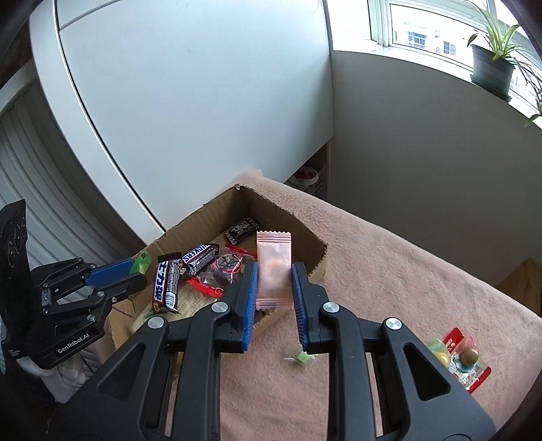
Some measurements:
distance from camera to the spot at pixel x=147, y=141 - 24.7 cm
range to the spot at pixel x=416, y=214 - 64.5 cm
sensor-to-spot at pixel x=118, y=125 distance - 20.0 cm
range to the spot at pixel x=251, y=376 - 17.4 cm
